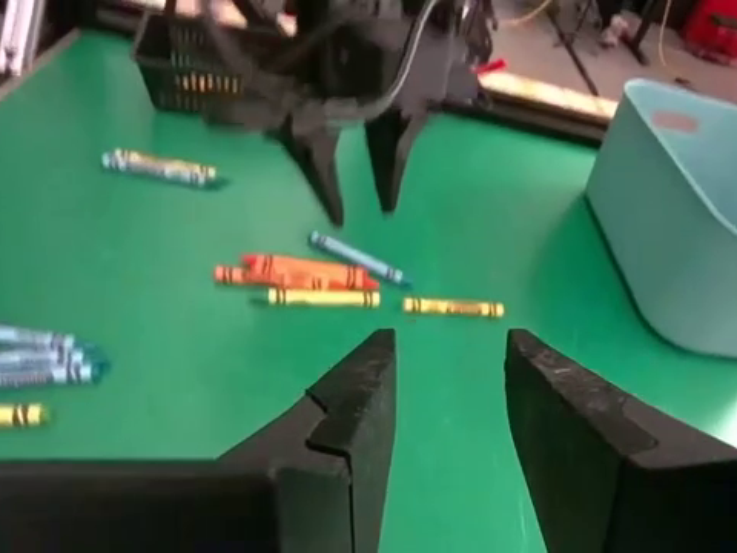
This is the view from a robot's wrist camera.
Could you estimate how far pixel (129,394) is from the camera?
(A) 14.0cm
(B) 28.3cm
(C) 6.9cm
(B) 28.3cm
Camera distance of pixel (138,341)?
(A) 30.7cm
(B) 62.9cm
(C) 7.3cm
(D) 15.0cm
(A) 30.7cm
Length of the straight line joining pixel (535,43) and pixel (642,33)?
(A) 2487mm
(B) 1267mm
(B) 1267mm
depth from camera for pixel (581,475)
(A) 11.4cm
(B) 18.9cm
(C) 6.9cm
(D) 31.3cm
(C) 6.9cm
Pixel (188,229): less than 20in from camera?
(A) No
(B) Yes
(B) Yes
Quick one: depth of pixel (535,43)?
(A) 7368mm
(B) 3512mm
(B) 3512mm
